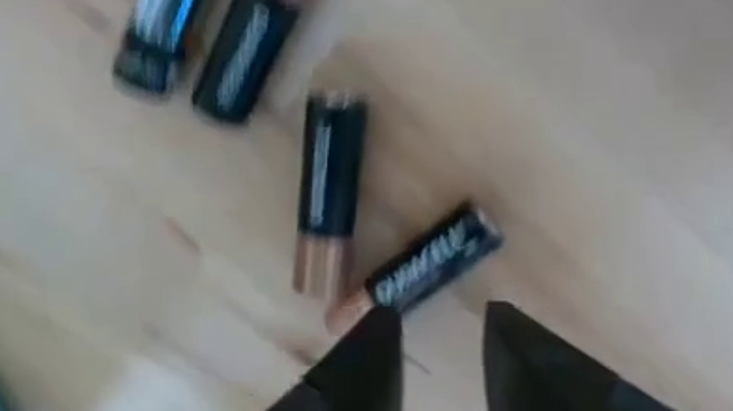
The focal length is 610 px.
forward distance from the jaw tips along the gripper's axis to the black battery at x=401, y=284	3 centimetres
